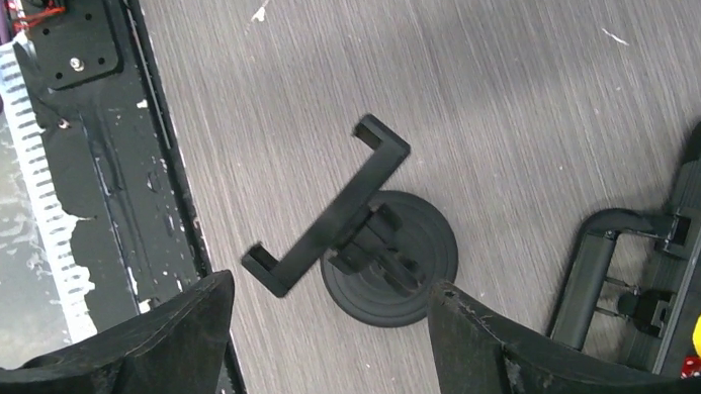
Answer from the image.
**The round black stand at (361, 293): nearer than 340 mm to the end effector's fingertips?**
yes

